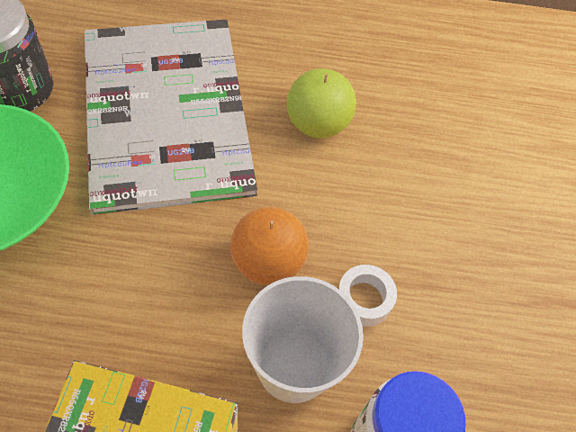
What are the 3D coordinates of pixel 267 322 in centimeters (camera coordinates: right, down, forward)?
(-1.6, 8.4, 51.2)

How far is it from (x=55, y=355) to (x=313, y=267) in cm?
23.0

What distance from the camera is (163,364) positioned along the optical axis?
0.527 m

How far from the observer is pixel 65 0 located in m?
0.726

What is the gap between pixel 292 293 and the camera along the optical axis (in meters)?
0.497

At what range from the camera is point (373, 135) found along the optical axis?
660 mm

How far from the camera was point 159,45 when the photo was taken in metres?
0.687

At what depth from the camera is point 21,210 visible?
0.584 meters

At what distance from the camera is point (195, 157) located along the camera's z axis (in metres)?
0.618

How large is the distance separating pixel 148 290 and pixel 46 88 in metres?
0.239

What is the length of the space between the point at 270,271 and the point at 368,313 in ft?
0.297

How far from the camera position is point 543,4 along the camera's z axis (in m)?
2.132

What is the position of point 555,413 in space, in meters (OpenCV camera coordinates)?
(0.218, 0.161, 0.530)

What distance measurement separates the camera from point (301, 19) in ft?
2.416

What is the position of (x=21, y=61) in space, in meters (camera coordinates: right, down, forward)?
(-0.244, -0.141, 0.587)

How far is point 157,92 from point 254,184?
0.147m
